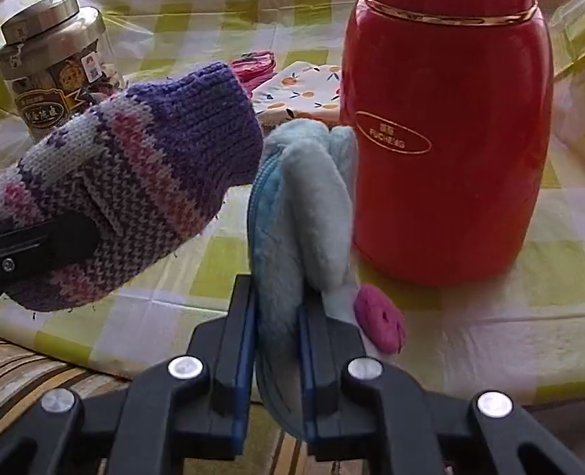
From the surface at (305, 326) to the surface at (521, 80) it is 15.0 cm.
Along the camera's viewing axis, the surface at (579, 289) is 23.7 cm out.
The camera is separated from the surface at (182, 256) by 31.4 cm.
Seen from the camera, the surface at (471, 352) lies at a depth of 22.9 cm.
